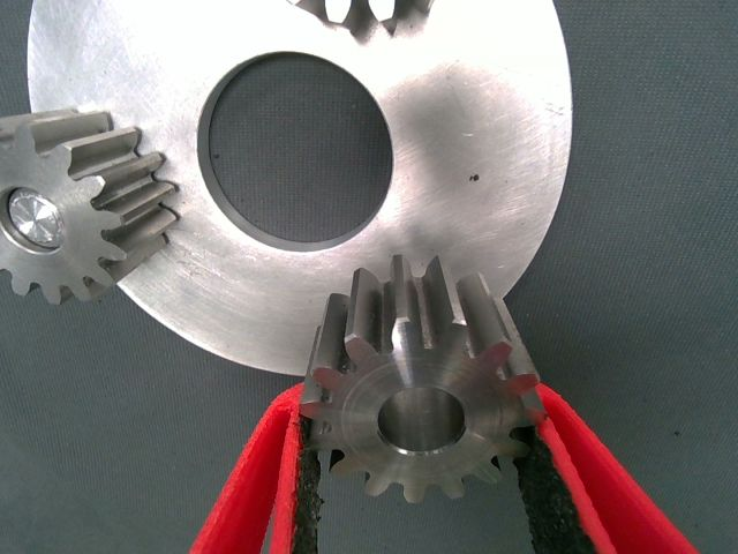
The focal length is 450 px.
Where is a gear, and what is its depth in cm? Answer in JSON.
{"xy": [83, 216], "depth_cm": 9.3}
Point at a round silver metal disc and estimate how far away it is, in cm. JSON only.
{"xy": [467, 83], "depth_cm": 10.1}
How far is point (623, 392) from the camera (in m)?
0.146
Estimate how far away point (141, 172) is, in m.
0.105
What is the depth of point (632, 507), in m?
0.061
